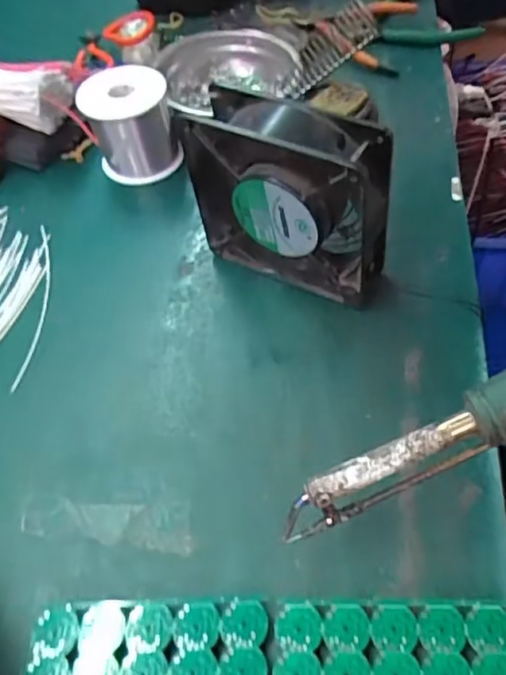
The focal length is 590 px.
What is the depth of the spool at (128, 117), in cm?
46.9
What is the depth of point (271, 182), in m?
0.349
